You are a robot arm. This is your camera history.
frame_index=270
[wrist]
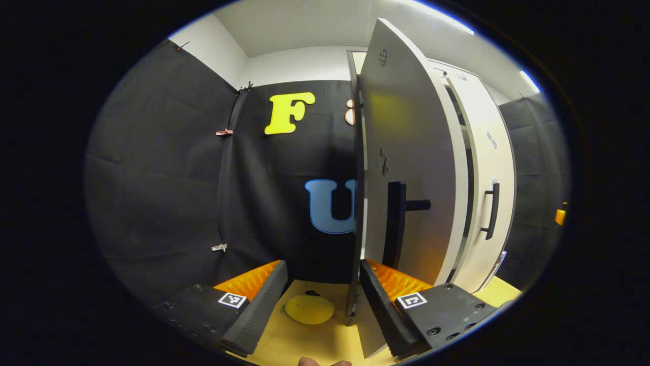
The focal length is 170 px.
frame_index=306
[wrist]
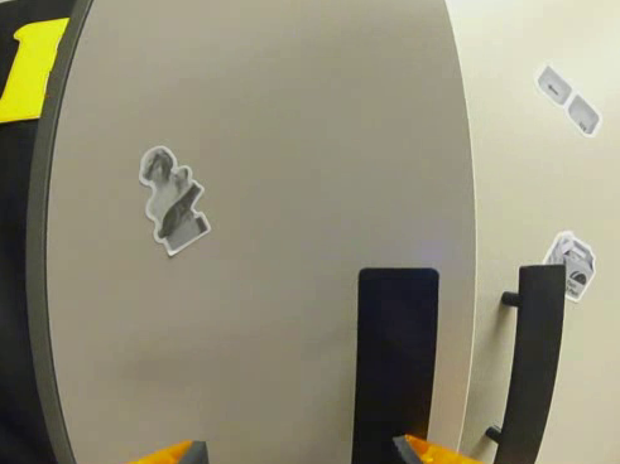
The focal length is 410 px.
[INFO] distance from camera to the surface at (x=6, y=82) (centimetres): 69
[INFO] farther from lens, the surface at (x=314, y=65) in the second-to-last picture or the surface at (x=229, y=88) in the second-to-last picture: surface at (x=314, y=65) in the second-to-last picture
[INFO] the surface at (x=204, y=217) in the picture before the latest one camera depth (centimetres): 66
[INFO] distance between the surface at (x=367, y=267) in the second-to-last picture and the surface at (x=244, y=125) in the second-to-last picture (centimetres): 104
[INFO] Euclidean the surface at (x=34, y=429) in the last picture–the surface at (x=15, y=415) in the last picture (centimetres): 6
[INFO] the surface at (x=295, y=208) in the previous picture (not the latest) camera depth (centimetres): 88
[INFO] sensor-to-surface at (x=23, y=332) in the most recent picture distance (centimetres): 68
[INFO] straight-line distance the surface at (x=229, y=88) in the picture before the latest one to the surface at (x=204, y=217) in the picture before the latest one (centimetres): 93
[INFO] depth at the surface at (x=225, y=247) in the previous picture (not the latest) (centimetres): 76
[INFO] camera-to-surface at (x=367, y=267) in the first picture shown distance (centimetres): 12
